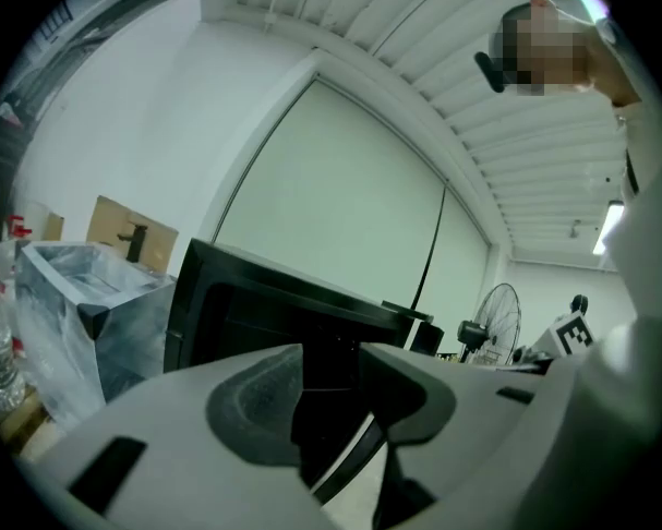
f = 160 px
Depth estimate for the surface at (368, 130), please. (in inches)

Approximately 45 inches.

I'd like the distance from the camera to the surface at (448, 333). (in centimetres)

Somewhere near 183 centimetres.

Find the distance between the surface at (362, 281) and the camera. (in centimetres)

That's 123 centimetres.

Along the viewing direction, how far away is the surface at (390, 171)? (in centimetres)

Looks like 125 centimetres.

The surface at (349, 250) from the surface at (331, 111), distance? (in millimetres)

Approximately 1106 millimetres.

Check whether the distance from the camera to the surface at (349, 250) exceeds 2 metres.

No.

